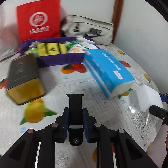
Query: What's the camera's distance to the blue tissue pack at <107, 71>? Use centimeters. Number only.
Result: 17.8
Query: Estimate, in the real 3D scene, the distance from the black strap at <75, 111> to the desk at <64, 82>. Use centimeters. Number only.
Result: 10.6
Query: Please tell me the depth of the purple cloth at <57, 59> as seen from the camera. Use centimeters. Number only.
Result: 23.5
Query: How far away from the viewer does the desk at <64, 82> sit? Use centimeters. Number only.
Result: 20.4
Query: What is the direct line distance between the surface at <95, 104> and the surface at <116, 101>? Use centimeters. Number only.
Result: 6.0
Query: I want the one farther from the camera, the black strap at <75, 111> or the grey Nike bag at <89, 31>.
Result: grey Nike bag
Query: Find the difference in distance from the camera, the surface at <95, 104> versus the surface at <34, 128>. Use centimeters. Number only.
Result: 6.3
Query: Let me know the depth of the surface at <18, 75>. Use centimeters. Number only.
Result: 11.6
